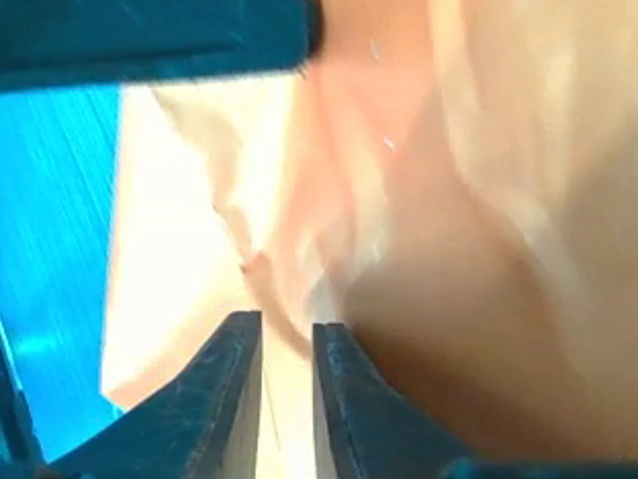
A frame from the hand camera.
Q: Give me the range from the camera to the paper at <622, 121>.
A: 103 millimetres
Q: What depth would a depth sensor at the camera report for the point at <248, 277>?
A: 177 millimetres
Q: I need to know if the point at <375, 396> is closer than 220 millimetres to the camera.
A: yes
